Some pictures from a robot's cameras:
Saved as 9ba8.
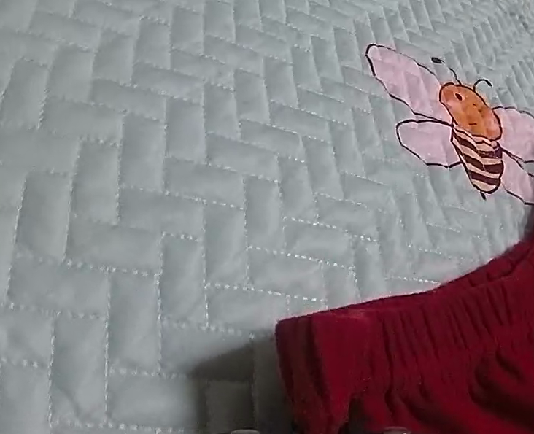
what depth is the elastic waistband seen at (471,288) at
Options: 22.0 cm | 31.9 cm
22.0 cm

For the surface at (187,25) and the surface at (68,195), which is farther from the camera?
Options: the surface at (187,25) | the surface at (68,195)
the surface at (187,25)

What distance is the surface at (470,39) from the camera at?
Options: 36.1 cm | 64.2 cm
36.1 cm

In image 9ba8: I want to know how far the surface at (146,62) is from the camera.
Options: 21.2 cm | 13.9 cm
21.2 cm

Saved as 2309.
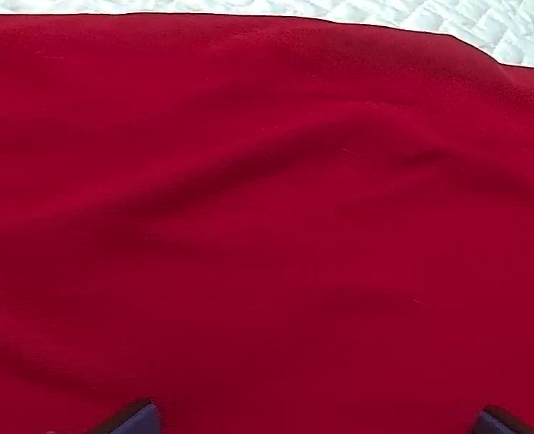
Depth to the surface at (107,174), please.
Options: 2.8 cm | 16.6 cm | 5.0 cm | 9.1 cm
16.6 cm

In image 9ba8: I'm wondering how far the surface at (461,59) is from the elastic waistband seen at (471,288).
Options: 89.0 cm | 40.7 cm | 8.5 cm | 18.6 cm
18.6 cm

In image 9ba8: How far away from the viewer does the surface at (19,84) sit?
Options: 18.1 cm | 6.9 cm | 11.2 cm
18.1 cm

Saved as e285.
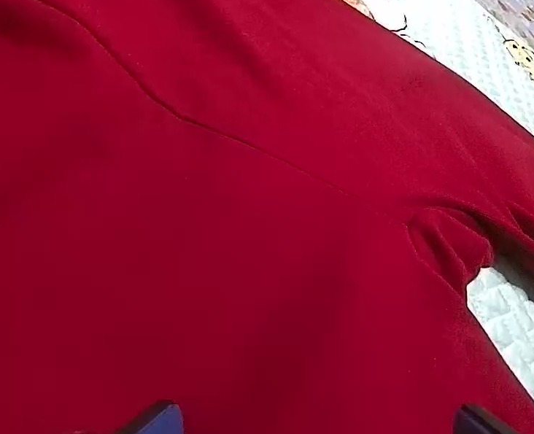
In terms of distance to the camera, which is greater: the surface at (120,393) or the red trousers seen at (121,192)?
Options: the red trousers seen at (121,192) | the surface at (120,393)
the red trousers seen at (121,192)

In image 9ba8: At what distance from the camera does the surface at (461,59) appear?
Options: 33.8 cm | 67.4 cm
33.8 cm

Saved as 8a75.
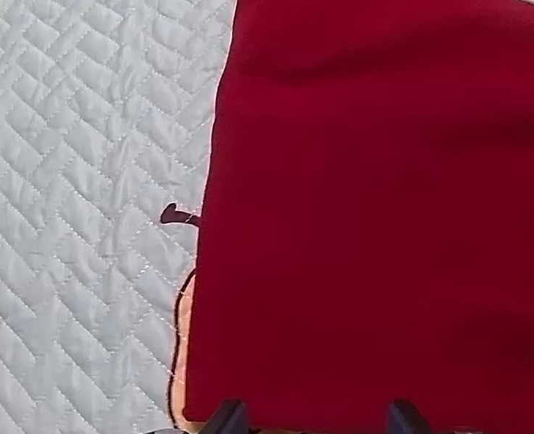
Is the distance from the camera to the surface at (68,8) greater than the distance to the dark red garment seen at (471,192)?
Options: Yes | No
Yes

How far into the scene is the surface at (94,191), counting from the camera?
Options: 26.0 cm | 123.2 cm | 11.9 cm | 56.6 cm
26.0 cm

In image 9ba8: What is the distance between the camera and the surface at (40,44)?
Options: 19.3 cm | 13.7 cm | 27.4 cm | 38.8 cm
19.3 cm

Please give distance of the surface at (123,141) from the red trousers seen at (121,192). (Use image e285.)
2.2 cm

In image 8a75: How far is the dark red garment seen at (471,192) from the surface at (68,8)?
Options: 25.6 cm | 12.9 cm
25.6 cm

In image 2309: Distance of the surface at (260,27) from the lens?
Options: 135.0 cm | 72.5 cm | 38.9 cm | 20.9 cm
20.9 cm

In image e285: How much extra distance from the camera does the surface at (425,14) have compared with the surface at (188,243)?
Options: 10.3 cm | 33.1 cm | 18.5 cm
33.1 cm

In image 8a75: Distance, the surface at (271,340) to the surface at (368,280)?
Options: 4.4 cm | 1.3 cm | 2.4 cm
4.4 cm

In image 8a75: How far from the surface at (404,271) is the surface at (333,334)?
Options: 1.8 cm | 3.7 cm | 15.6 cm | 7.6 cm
3.7 cm

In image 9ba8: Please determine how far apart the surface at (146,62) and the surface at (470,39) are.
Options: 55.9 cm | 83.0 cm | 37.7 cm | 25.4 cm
25.4 cm

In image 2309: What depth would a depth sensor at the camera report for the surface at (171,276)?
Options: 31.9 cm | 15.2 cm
15.2 cm

